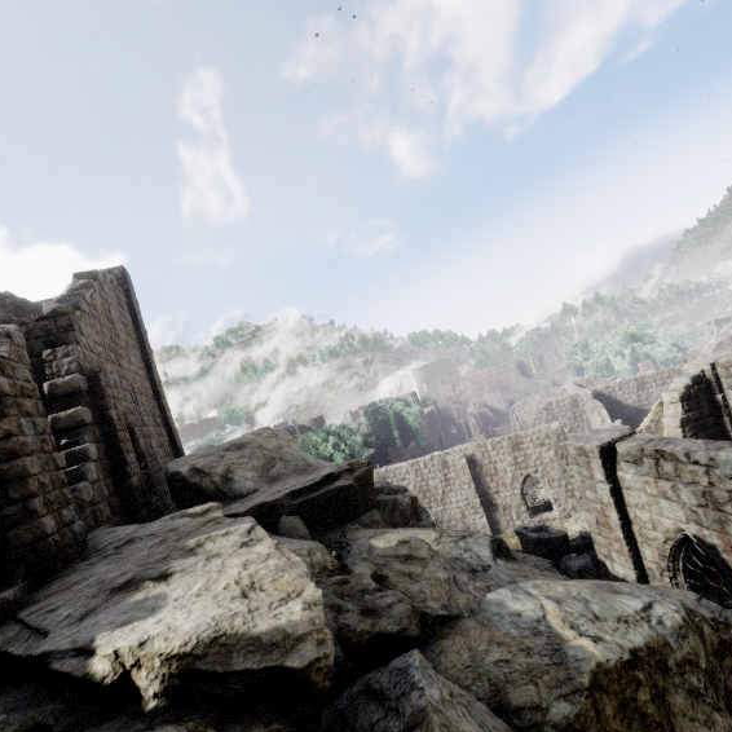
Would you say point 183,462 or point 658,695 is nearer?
point 658,695

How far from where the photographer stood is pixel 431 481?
29.8m

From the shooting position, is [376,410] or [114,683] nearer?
[114,683]

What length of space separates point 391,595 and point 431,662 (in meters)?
1.07

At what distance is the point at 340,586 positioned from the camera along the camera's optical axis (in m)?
6.50

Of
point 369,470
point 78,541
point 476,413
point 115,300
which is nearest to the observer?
point 78,541

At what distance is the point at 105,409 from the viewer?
11.5m

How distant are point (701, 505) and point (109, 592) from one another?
10.8 meters

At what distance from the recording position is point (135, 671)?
3525mm

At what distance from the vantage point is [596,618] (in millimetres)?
5146

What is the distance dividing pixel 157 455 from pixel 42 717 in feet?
47.3

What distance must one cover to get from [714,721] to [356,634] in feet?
14.2

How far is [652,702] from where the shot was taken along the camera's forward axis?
4.32m

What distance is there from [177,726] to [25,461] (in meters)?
5.29

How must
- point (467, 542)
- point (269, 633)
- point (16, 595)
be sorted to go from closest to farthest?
point (269, 633) < point (16, 595) < point (467, 542)

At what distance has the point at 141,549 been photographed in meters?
6.41

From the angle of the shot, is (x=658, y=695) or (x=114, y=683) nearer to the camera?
(x=114, y=683)

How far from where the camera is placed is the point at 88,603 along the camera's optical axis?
5001mm

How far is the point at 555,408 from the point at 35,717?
37484mm

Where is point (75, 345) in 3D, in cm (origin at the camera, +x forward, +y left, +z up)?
(1154, 801, 51)

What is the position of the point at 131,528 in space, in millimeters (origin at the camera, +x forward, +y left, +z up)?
(7823, 4484, -3137)

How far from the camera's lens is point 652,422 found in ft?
81.5

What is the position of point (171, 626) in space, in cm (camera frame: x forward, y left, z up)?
(370, 178, -240)
